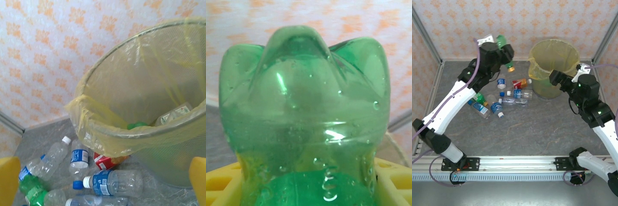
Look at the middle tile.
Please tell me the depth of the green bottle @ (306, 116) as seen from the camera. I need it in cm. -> 6.9 cm
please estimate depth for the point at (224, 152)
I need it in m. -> 0.466 m
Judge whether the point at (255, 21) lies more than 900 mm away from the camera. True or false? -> false
